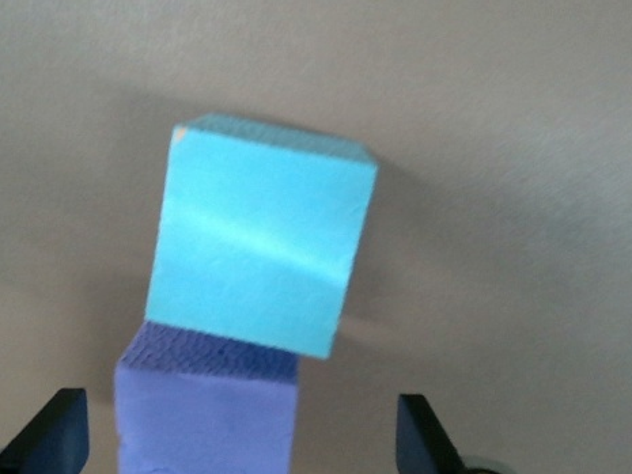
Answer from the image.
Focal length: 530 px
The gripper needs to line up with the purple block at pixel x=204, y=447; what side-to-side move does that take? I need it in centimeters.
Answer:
left by 1.4 cm
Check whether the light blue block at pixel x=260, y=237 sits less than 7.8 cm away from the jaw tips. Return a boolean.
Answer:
true
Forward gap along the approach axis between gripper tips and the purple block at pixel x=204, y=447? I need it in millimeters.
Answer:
~9 mm
